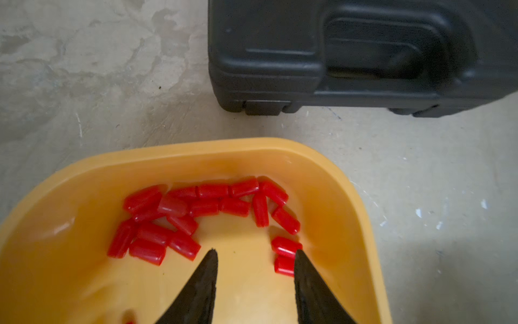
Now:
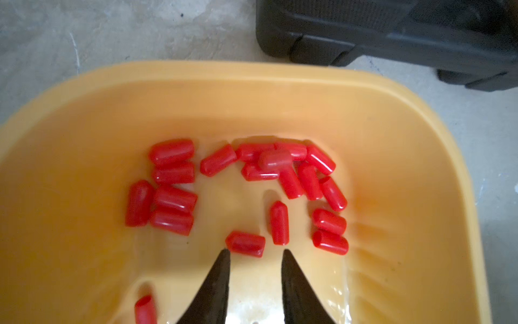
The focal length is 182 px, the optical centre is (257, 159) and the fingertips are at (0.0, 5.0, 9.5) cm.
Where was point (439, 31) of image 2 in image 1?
[359, 84]
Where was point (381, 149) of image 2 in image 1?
[312, 186]
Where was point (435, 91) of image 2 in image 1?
[387, 121]
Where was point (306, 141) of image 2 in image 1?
[261, 177]
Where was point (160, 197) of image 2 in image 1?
[138, 235]
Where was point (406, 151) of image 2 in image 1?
[326, 191]
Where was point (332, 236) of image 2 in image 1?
[289, 260]
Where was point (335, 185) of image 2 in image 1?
[288, 213]
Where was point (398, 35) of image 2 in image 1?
[323, 92]
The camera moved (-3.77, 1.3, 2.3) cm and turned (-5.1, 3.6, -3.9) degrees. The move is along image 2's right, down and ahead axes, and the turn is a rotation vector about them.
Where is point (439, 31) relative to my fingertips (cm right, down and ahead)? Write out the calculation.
Same point in image 1: (359, 84)
Lens distortion: small
Without the rotation = (359, 84) rotated by (5.1, -3.6, 3.9) degrees = (353, 74)
Parallax in x = 353 - 439 = -86 px
Pixels from centre = 353 - 257 = 96 px
Depth = (focal length * move right - pixels from centre * move ahead) / parallax = (182 * (-3.77) - 96 * 2.3) / (-86) = (-686.14 - 220.8) / (-86) = -906.94 / (-86) = 10.5 cm
Right of the camera ≈ 10.6 cm
Down from the camera ≈ -6.9 cm
Offset = (right, down, depth) - fingertips = (10.6, -6.9, 10.5) - (0.0, 5.0, 9.5) = (10.6, -11.9, 1.0) cm
Between the fingers? no
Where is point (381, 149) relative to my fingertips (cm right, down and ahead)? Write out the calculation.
Same point in image 1: (312, 186)
Lens distortion: small
Without the rotation = (312, 186) rotated by (5.1, -3.6, 3.9) degrees = (298, 173)
Parallax in x = 298 - 381 = -83 px
Pixels from centre = 298 - 257 = 41 px
Depth = (focal length * move right - pixels from centre * move ahead) / parallax = (182 * (-3.77) - 41 * 2.3) / (-83) = (-686.14 - 94.3) / (-83) = -780.44 / (-83) = 9.4 cm
Right of the camera = (x - centre x) * depth / focal length = (381 - 257) * 9.4 / 182 = 6.4 cm
Down from the camera = (y - centre y) * depth / focal length = (149 - 159) * 9.4 / 182 = -0.5 cm
Offset = (right, down, depth) - fingertips = (6.4, -0.5, 9.4) - (0.0, 5.0, 9.5) = (6.4, -5.5, -0.1) cm
Between the fingers? no
